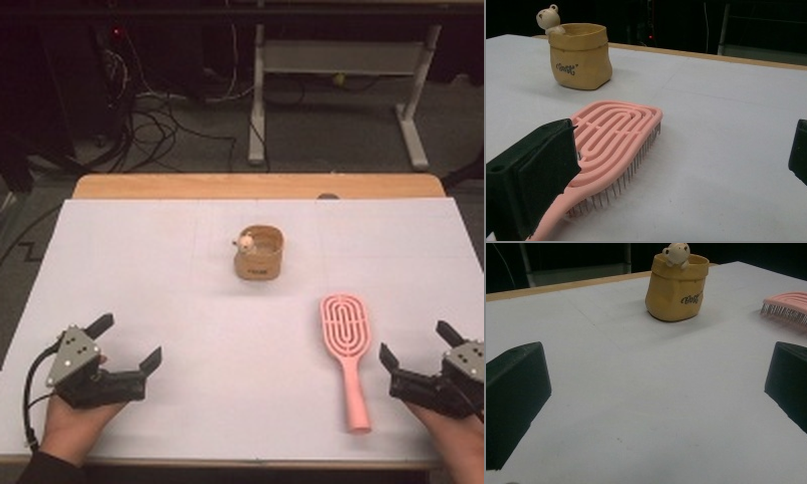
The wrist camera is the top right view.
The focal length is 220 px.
Q: The pot at (578, 55) — depth? (Unit: cm) Number only.
A: 28
Q: Judging from the image, how far is the brush at (610, 136) from the pot at (578, 55)? (Unit: cm) Number only.
A: 16
Q: Does the pot at (578, 55) have a width larger than 20cm? Write 1 for yes and 0 for no.
A: 0
Q: At what distance from the camera does the brush at (610, 136) appear? (Unit: cm) Number only.
A: 17
